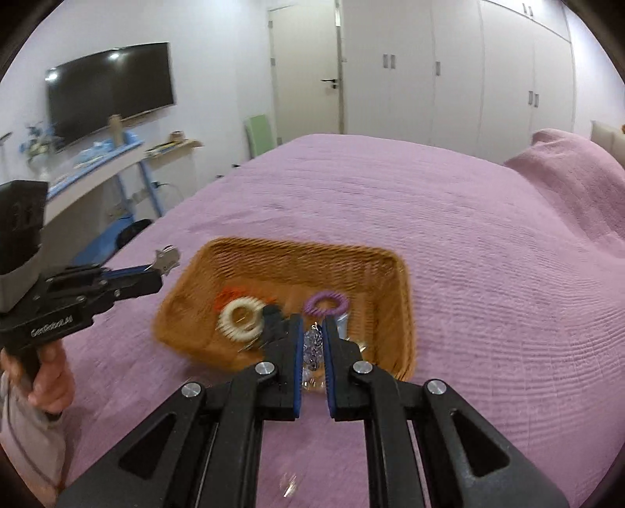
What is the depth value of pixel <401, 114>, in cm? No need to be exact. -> 155
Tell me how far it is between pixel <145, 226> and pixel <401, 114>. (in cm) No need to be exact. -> 198
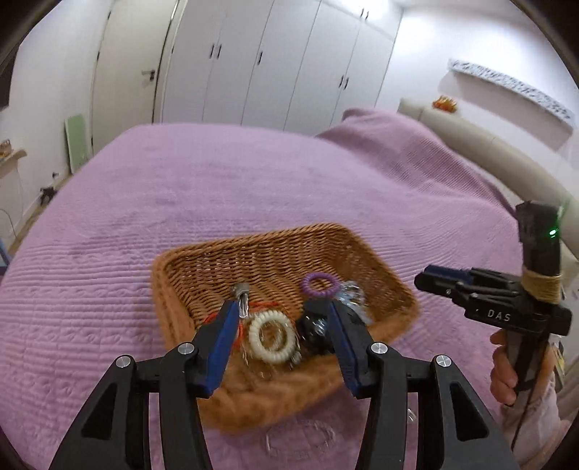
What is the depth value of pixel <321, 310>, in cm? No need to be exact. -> 21
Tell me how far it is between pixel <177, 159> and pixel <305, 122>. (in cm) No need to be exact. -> 170
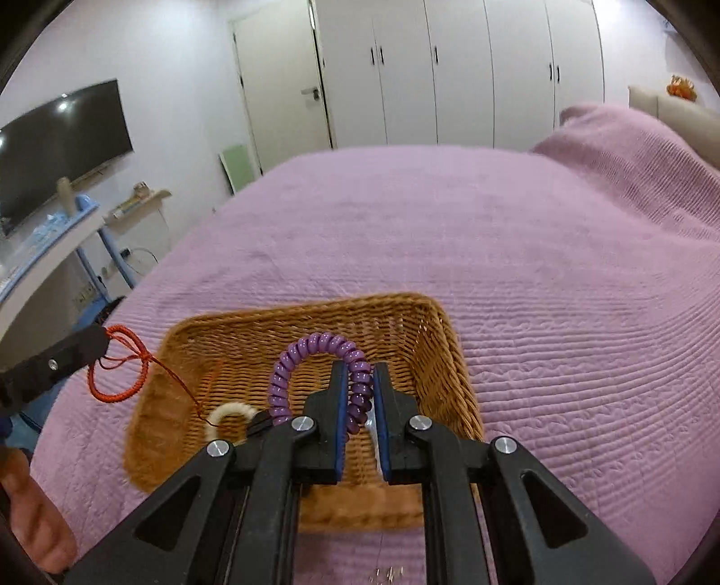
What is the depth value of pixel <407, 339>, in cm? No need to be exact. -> 26
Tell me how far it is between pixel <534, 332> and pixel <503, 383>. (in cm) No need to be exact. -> 9
